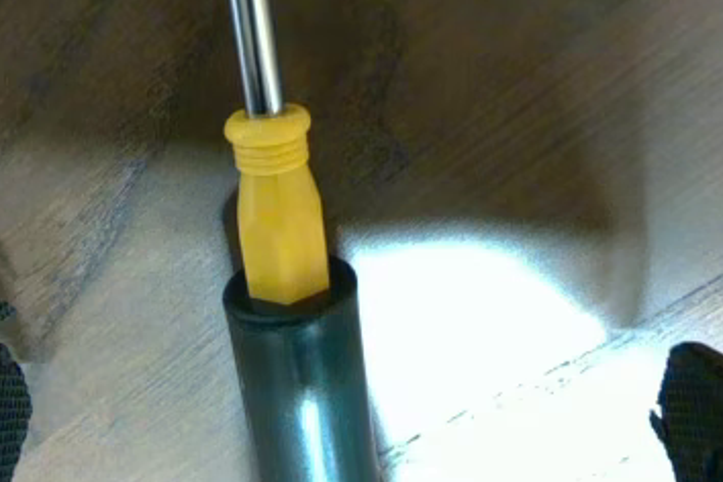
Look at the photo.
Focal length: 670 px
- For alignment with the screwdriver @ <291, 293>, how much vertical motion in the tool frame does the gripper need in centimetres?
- Up by 2.1 cm
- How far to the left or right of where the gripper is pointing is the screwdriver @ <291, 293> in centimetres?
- Left by 0.6 cm
